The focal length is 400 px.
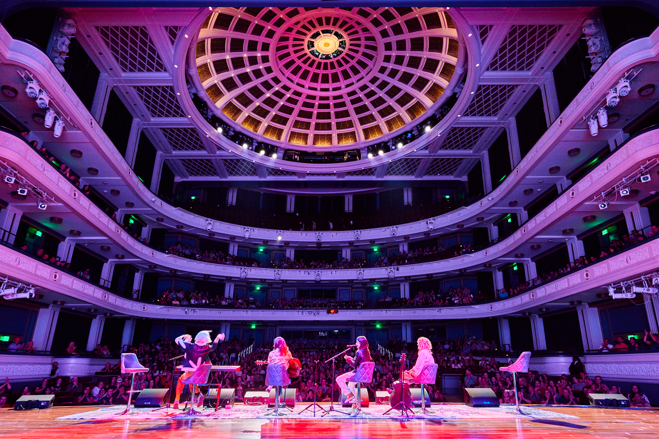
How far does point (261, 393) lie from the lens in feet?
36.9

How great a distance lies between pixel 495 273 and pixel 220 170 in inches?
858

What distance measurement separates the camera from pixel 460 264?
2715 cm

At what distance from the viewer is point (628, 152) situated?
1330 centimetres

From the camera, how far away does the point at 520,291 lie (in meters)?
22.1

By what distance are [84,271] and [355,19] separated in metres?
20.4

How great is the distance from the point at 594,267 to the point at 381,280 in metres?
16.9

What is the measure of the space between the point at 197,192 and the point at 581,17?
28527mm

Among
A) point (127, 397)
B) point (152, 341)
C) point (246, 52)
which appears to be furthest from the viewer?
point (152, 341)

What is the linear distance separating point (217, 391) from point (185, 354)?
2.44 meters

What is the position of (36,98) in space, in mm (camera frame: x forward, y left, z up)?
(14026, 10323, 4280)

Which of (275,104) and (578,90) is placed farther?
(275,104)

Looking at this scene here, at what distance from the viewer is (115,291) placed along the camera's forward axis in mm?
22540

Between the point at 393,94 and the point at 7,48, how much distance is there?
841 inches

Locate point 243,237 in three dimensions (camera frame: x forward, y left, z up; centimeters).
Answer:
(3194, 688, -141)

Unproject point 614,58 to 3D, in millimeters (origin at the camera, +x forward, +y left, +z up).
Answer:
(13507, -9708, 5513)

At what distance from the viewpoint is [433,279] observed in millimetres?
30957

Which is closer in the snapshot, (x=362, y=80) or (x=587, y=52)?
(x=587, y=52)

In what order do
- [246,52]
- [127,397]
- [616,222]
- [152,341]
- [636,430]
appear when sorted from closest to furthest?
1. [636,430]
2. [127,397]
3. [616,222]
4. [246,52]
5. [152,341]

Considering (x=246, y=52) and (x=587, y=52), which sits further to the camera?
(x=246, y=52)

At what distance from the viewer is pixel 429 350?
9.45m

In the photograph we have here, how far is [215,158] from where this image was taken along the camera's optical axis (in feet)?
97.0

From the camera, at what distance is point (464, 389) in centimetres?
1294
